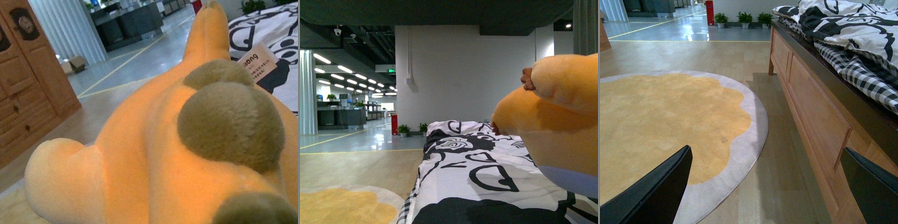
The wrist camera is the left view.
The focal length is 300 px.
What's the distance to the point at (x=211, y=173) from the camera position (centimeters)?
about 6.0 centimeters

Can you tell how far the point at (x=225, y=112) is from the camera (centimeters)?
about 6.2 centimeters

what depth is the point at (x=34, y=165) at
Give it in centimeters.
about 14.5 centimeters

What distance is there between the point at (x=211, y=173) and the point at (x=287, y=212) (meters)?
about 0.016 meters

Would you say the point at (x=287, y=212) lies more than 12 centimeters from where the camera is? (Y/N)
N

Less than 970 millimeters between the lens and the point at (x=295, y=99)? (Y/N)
Y

